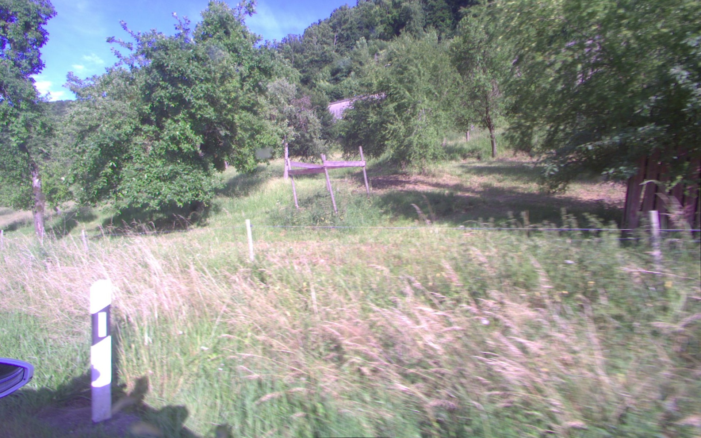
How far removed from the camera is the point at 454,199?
11429mm

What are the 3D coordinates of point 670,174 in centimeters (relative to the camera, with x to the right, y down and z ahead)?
(584, -90, 655)

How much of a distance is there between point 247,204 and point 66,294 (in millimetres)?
9250

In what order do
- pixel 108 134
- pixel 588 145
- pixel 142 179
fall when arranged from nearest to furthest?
pixel 588 145 → pixel 108 134 → pixel 142 179

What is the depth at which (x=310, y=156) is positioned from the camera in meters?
30.2

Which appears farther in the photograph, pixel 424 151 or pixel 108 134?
pixel 424 151

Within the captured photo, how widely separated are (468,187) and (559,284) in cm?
1127

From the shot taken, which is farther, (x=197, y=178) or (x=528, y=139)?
(x=197, y=178)

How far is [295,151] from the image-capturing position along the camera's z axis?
96.8 ft

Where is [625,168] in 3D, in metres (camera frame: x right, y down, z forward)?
(4.64, -0.93, 6.05)

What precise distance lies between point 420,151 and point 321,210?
5.17 metres

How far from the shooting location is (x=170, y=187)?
11437 mm

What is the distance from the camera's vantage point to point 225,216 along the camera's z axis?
45.3 feet

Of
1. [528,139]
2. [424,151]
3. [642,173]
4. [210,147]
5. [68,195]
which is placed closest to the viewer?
[642,173]

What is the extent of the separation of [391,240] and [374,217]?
2.35 m

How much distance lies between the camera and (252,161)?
1424cm

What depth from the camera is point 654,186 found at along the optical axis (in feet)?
22.3

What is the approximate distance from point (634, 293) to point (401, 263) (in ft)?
11.6

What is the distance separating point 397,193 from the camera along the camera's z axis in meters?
13.7

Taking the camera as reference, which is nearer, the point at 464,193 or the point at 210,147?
the point at 464,193

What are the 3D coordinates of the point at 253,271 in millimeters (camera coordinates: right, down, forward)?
(-1447, 657, 5327)

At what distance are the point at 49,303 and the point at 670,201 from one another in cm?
1101

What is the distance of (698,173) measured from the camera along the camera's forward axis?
610 cm
